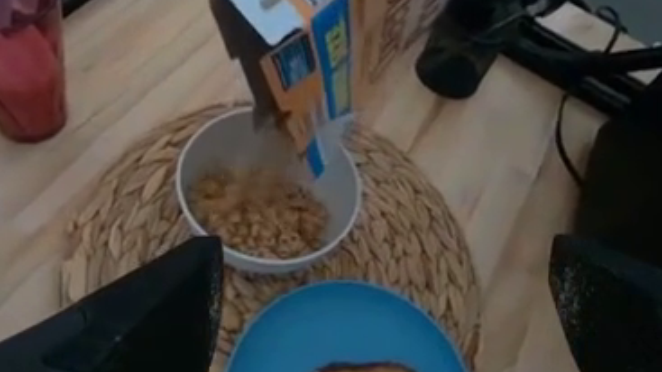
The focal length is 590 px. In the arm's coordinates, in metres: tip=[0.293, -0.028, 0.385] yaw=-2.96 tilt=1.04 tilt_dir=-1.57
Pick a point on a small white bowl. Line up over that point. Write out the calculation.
Small white bowl: at (267, 201)
Spot straight below the gripper: below the picture
Error right in the picture ~ 0.019 m
Error up in the picture ~ 0.226 m
Picture right, in the arm's axes = (cos(yaw), sin(yaw)) = (cos(-2.96), sin(-2.96)) = (-0.984, -0.181)
Picture up, in the arm's axes = (-sin(yaw), cos(yaw)) = (0.181, -0.984)
Move = error right * picture right + error up * picture up = 0.019 * (-0.984, -0.181) + 0.226 * (0.181, -0.984) = (0.022, -0.226) m
Target = tip + move = (0.293, -0.028) + (0.022, -0.226) = (0.315, -0.254) m
Distance to move = sqrt(0.022**2 + (-0.226)**2) = 0.227 m
Already lined up (within 0.02 m)? 0.227 >= 0.02, so no
